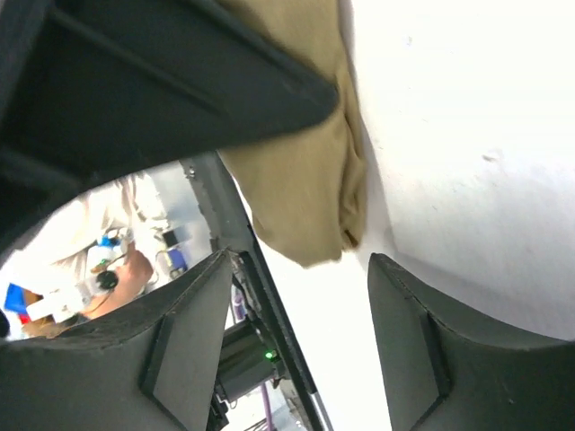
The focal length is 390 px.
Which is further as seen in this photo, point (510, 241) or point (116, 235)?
point (116, 235)

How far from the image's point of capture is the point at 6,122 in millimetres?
97

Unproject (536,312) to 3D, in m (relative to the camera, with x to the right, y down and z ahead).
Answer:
(0.067, 0.026, 0.100)

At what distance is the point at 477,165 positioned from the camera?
10.0cm

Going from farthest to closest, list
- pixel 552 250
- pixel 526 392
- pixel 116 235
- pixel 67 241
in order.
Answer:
1. pixel 116 235
2. pixel 67 241
3. pixel 552 250
4. pixel 526 392

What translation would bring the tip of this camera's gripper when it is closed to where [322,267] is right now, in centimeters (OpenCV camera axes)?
(1.5, 1.0, 6.6)

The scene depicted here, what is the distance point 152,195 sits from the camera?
1.055m

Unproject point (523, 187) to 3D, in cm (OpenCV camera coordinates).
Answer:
(5.6, -0.7, 9.0)

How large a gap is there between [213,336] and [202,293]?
0.072 feet

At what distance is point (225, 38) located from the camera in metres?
0.112

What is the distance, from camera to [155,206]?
3.506ft

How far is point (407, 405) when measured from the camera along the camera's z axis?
3.61 inches

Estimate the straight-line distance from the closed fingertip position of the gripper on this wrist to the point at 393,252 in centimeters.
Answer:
3.7

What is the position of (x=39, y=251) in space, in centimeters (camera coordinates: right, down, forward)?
(-64.9, 9.5, 104.3)

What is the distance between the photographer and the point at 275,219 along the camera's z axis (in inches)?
5.53

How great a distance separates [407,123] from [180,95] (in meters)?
0.067

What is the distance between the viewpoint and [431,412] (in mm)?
75

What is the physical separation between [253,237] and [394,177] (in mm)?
213

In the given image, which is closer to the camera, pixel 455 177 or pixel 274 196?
pixel 455 177

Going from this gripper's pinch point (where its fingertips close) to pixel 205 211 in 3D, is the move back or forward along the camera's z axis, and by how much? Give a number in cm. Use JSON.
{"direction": "forward", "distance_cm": 27.6}

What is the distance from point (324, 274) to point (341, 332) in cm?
3.9

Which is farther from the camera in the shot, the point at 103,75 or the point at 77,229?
the point at 77,229

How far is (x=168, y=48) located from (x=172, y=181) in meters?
0.484

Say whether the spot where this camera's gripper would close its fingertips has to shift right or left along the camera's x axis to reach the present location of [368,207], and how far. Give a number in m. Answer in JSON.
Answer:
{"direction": "right", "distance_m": 0.028}

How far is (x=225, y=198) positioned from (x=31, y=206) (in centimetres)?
24.2

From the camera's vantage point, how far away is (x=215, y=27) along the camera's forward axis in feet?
0.362

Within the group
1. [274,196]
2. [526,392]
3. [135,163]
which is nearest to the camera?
[526,392]
